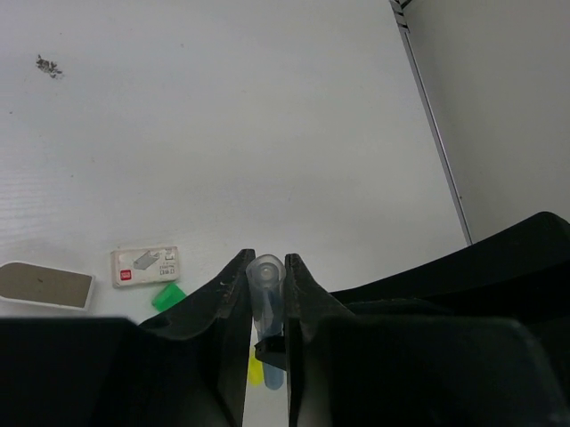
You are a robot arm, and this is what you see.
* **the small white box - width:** 29 mm
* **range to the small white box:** 301 mm
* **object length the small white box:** 54 mm
